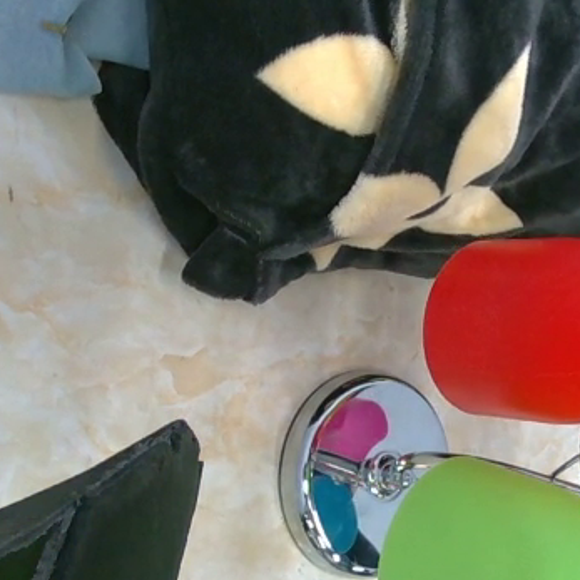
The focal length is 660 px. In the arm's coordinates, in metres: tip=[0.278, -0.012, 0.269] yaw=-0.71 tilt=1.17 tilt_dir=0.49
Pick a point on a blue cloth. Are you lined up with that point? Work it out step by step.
Blue cloth: at (4, 20)
Spot straight below the gripper: (78, 453)
Gap right in the picture ≈ -0.060 m
Gap up in the picture ≈ 0.199 m
Picture right, in the arm's axes = (cos(yaw), sin(yaw)) = (cos(-0.71), sin(-0.71)) = (0.758, -0.652)
Picture up, in the arm's axes = (-sin(yaw), cos(yaw)) = (0.652, 0.758)
Move = gap right * picture right + gap up * picture up = -0.060 * (0.758, -0.652) + 0.199 * (0.652, 0.758) = (0.084, 0.190) m
Goal = tip + move = (0.278, -0.012) + (0.084, 0.190) = (0.362, 0.178) m
Distance to move = sqrt(0.084^2 + 0.190^2) = 0.208 m
Lined up (within 0.02 m)? 0.208 >= 0.02, so no
